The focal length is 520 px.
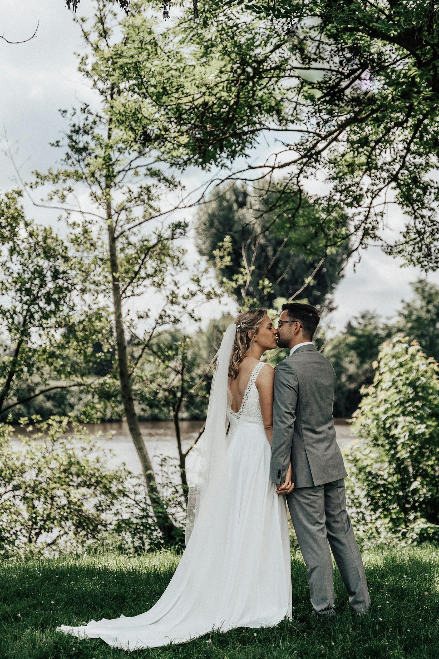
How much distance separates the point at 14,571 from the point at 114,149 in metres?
5.77

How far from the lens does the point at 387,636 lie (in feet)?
10.7

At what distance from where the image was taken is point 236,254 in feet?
93.6

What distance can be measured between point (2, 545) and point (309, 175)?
674cm

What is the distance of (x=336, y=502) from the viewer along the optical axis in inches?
150

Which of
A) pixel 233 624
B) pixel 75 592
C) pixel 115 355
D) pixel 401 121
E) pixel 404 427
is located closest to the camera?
pixel 233 624

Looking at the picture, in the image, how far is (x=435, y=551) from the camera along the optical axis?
577 cm

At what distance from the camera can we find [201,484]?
3.98 m

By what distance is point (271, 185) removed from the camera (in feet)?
32.6

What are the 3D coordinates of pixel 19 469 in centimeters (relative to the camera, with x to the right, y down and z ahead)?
(-322, 226, 837)

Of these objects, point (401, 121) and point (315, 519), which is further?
point (401, 121)

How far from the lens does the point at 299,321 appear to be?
13.2 ft

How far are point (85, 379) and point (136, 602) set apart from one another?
18.4 ft

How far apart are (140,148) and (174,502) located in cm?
524

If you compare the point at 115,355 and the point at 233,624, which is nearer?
the point at 233,624

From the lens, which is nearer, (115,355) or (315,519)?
(315,519)

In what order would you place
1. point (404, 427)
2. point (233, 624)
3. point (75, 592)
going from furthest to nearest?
point (404, 427) → point (75, 592) → point (233, 624)

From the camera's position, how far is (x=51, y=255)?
27.5 ft

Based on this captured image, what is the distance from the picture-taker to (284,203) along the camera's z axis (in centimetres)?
686

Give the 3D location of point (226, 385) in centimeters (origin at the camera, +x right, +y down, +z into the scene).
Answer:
(5, 43, 401)

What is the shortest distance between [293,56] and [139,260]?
387 cm

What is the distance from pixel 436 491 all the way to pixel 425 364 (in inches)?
73.3

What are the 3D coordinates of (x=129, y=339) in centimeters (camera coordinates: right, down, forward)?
(-158, 18, 912)
